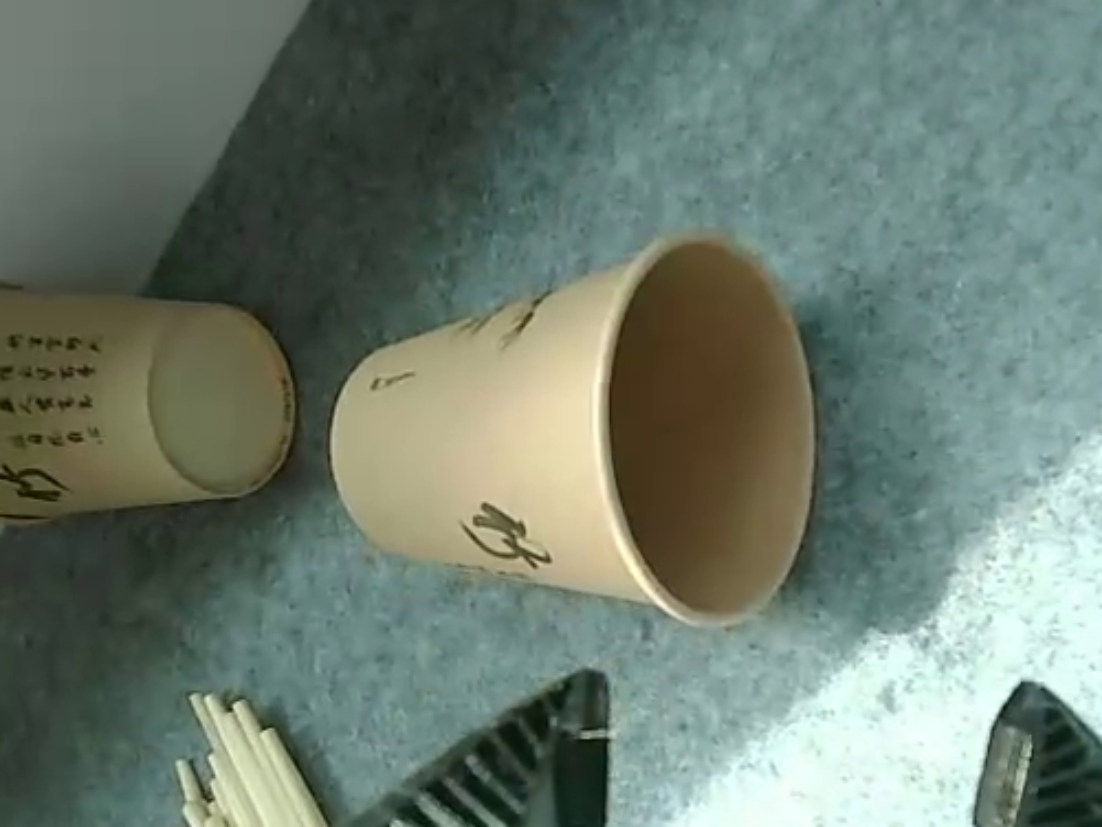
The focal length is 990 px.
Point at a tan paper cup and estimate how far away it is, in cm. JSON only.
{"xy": [599, 436], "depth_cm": 15.8}
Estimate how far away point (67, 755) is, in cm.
36.1
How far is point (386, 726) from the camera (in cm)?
28.5
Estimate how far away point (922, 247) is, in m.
0.211
